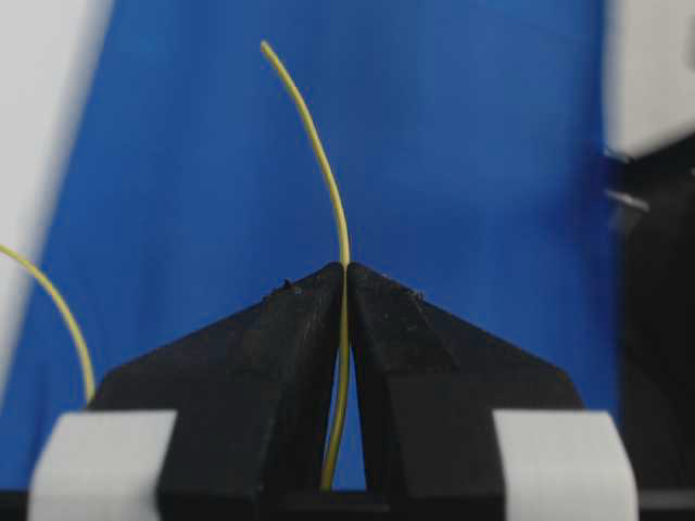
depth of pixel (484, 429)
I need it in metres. 0.069 metres
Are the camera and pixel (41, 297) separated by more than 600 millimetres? no
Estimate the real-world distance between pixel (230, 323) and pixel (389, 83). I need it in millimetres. 287 millimetres
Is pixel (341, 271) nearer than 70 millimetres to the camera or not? no
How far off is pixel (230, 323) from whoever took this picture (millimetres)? 101 millimetres
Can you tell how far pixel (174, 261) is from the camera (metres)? 0.301 metres
